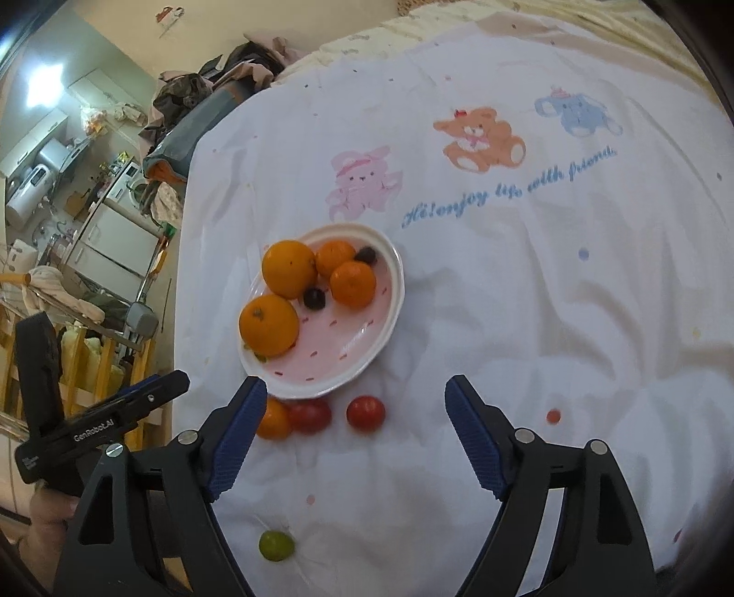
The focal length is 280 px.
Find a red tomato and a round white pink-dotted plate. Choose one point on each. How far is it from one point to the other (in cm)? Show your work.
Red tomato: at (365, 411), depth: about 20.6 cm
Round white pink-dotted plate: at (340, 340), depth: about 27.2 cm
Difference across the image: about 5.2 cm
Depth difference = 27.2 - 20.6 = 6.6 cm
Total distance = sqrt(difference across the image^2 + depth difference^2) = sqrt(5.2^2 + 6.6^2) = 8.4 cm
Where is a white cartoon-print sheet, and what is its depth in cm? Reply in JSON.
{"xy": [549, 189], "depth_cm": 21.2}
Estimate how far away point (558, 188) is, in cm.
20.6
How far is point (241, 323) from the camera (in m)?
0.269
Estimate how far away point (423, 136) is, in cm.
32.6
